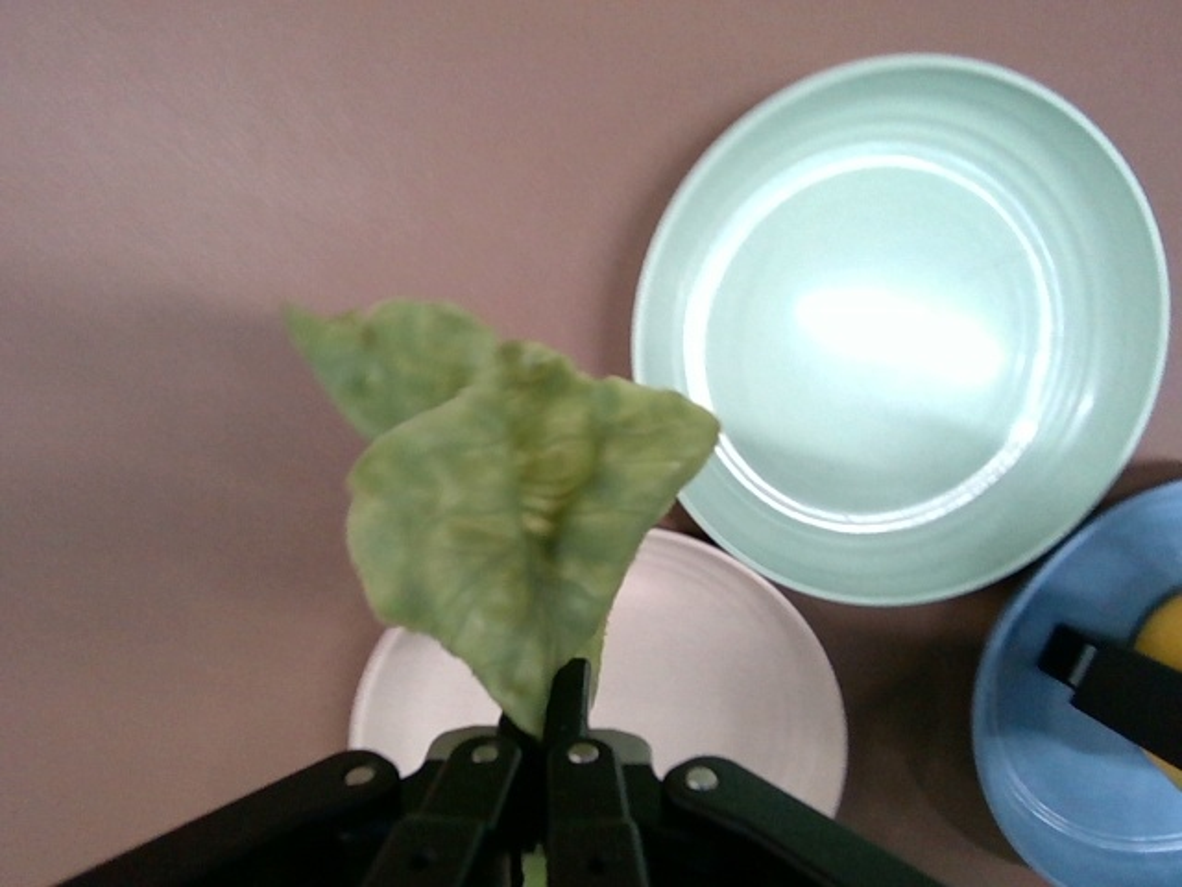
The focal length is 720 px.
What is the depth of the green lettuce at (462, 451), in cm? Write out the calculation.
Physical span: about 6.1 cm
Opposite edges: (378, 615), (520, 342)
Span in the image = sqrt((520 - 378)^2 + (615 - 342)^2) = 308 px
Depth = focal length * physical span / span in the image = 720 * 6.1 / 308 = 14.3 cm
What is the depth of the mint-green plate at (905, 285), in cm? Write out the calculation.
Physical span: about 20.0 cm
Opposite edges: (811, 79), (1001, 576)
Span in the image = sqrt((1001 - 811)^2 + (576 - 79)^2) = 532 px
Depth = focal length * physical span / span in the image = 720 * 20.0 / 532 = 27.1 cm
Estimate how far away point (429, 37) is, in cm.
26.2
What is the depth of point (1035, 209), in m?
0.270
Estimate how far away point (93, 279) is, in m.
0.272
